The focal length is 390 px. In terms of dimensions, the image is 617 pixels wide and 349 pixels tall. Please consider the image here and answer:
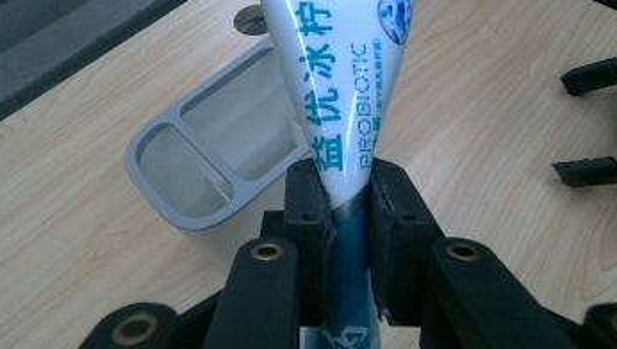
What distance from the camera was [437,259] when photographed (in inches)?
2.77

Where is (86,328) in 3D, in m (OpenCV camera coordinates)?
(-0.155, 0.108, 0.266)

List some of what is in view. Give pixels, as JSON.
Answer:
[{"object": "grey two-compartment holder", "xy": [202, 164]}]

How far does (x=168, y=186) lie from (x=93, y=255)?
11.8 centimetres

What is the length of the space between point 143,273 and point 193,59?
0.216 metres

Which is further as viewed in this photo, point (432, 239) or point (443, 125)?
point (443, 125)

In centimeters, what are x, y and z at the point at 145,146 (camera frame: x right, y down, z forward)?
(-8.9, -1.5, 20.9)

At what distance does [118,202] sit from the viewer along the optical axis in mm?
312

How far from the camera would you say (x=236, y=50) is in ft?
1.278

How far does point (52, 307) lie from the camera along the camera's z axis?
0.273m

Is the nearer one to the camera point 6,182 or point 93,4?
point 6,182

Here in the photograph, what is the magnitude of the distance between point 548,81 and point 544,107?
0.033 m

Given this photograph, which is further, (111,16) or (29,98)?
(111,16)

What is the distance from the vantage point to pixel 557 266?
0.275 m

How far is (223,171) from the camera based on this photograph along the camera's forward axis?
0.196 meters

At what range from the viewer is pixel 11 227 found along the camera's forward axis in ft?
0.999

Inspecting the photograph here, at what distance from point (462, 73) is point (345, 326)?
1.089ft

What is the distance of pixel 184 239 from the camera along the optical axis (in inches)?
11.59
